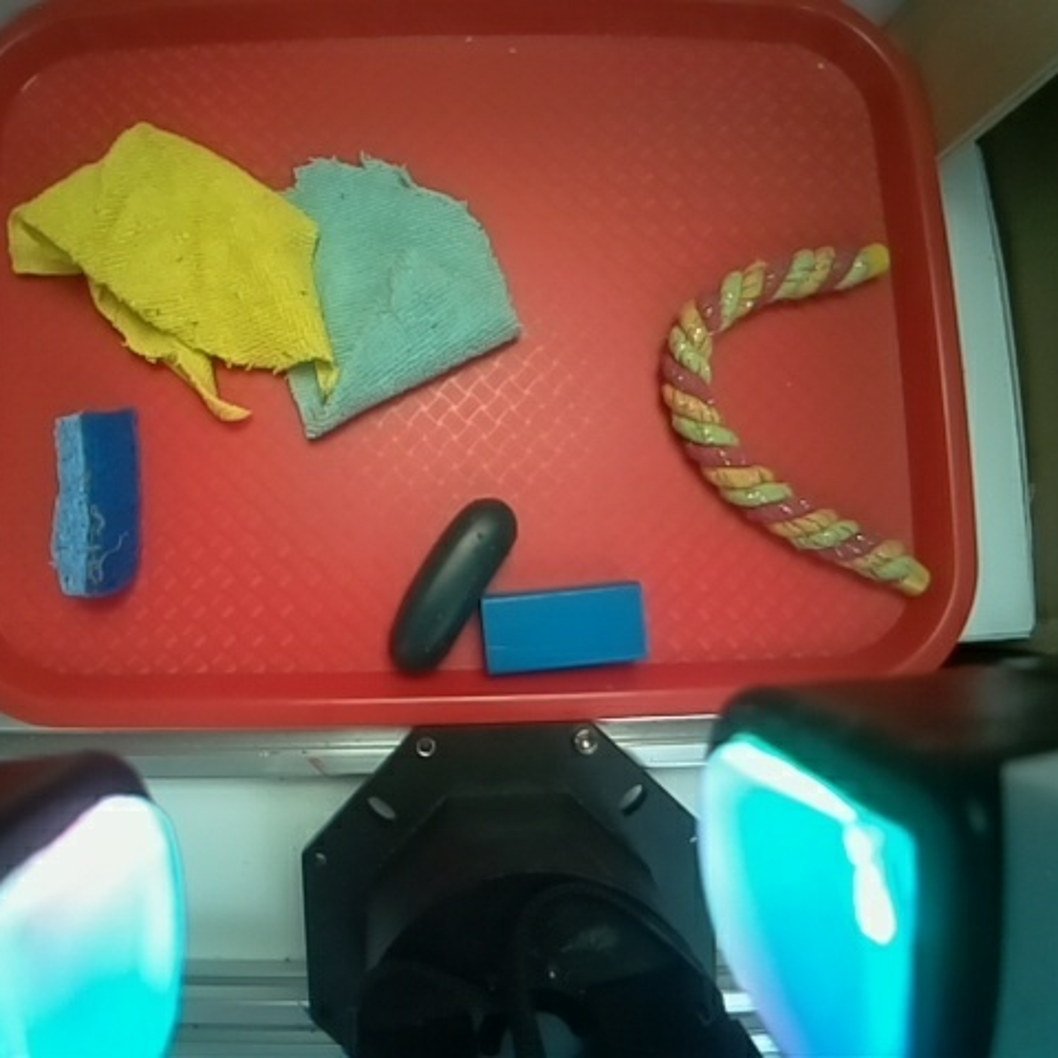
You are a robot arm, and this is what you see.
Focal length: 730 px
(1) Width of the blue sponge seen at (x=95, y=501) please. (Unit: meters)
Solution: Something like 0.029 m.
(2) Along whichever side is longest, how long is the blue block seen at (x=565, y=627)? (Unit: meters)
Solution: Best guess, 0.059 m.
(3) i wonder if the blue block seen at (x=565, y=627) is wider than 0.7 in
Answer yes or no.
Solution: yes
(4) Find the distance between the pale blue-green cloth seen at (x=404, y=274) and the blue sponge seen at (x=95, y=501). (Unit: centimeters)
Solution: Just about 14.2 cm.
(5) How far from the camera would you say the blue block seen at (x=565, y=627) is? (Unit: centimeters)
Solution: 26.3 cm, roughly.
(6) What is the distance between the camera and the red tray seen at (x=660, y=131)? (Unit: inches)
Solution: That's 11.3 in.
